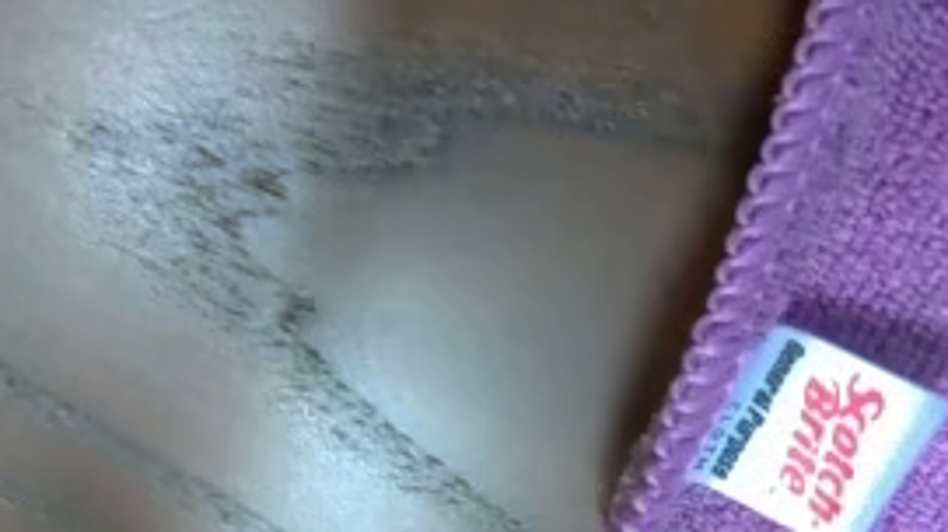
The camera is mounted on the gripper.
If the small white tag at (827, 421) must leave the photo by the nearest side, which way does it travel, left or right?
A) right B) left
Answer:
A)
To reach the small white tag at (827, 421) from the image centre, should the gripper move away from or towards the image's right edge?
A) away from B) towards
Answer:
B)
